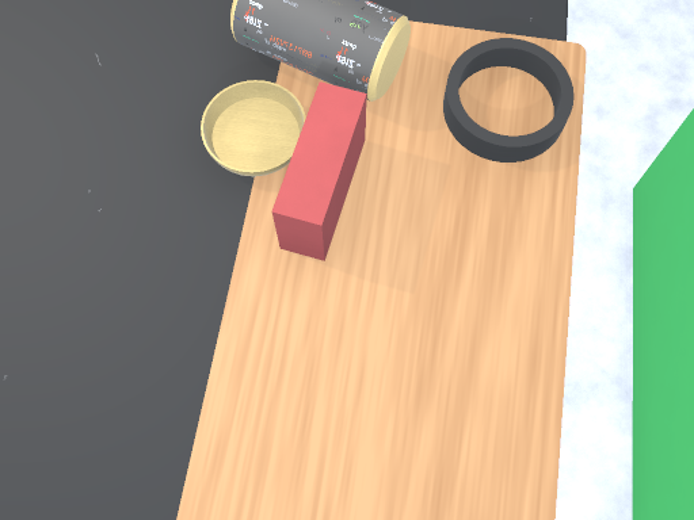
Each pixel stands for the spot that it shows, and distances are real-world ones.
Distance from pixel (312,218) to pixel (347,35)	14.3 cm
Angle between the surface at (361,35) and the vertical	70 deg
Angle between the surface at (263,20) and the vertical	39 deg
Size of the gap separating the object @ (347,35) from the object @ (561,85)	3.9 cm
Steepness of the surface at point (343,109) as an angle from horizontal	0 deg
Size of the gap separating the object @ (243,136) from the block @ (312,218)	0.7 cm
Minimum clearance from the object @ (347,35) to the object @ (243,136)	1.8 cm
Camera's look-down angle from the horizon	69 deg
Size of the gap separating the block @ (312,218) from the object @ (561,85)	6.3 cm
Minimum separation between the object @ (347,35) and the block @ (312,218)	2.0 cm
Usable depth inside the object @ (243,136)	1.5 cm
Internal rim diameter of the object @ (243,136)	7.4 cm
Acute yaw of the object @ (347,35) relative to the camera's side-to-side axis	27 deg
